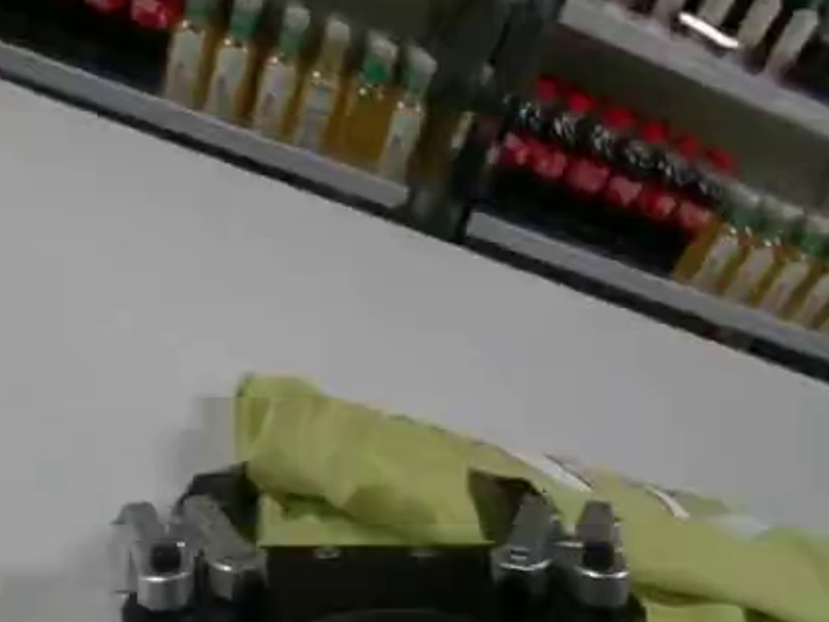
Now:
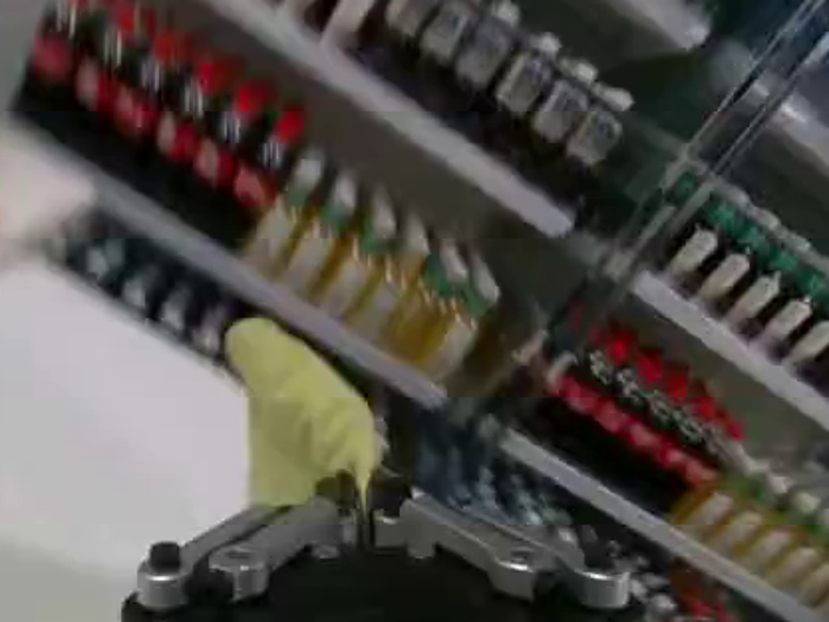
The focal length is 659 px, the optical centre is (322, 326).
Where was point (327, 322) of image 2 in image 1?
[263, 137]
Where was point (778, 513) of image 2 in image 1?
[791, 244]
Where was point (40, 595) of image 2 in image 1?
out of view
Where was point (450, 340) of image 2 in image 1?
[397, 130]
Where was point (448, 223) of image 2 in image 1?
[381, 27]
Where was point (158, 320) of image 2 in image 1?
hidden
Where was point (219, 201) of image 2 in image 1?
[121, 36]
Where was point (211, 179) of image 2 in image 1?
[103, 7]
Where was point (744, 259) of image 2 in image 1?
out of view
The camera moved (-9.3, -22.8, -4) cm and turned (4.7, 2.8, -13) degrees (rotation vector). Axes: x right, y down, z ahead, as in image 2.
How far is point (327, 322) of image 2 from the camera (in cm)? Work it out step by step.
In image 1: (263, 137)
Lens distortion: small
With the camera's turn undone = (263, 137) rotated by (-4.7, -2.8, 13) degrees = (270, 181)
Parallax in y = 181 − 322 = -141 px
Pixels from centre = 181 − 326 = -145 px
Depth = (focal length × move down − pixels from centre × move ahead) ÷ parallax = (659 × (-22.8) − (-145) × (-4)) ÷ (-141) = (-15025.2 − 580) ÷ (-141) = -15605.2 ÷ (-141) = 110.7 cm
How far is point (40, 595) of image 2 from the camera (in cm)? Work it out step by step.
In image 1: out of view, so can't triangulate
Depth ≈ 32.8 cm
